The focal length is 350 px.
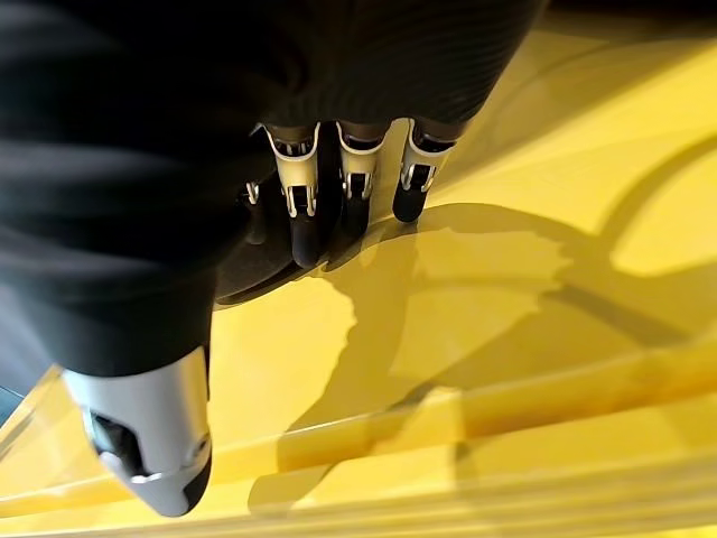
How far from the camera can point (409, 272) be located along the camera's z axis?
14.0 centimetres

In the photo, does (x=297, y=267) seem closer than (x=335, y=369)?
No

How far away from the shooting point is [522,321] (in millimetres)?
105

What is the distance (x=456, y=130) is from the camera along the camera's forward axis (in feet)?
0.349

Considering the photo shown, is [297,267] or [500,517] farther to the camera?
[297,267]

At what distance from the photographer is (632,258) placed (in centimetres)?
9.9

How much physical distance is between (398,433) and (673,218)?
100 millimetres

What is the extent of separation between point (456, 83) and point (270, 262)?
121mm

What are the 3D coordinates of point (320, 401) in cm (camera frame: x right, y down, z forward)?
(-0.7, 4.0, 12.1)

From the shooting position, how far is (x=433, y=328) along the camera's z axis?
0.119m

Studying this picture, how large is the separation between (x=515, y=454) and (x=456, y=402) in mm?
23

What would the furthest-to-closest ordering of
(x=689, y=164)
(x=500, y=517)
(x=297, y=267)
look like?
(x=297, y=267)
(x=689, y=164)
(x=500, y=517)

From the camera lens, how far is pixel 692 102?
0.120 meters

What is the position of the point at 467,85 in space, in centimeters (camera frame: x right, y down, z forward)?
(2.6, -4.2, 7.4)

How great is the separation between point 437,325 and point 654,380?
0.055m

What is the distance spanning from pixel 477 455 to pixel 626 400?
0.039 metres

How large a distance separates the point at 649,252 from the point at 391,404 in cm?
8.4

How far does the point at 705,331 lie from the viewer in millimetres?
80

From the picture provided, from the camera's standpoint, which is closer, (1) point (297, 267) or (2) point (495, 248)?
(2) point (495, 248)

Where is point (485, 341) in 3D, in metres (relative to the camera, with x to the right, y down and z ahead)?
(0.043, 0.017, 0.106)

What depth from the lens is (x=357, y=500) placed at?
87 mm

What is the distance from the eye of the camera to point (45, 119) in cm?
3.9

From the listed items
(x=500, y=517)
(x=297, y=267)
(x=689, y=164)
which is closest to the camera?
(x=500, y=517)
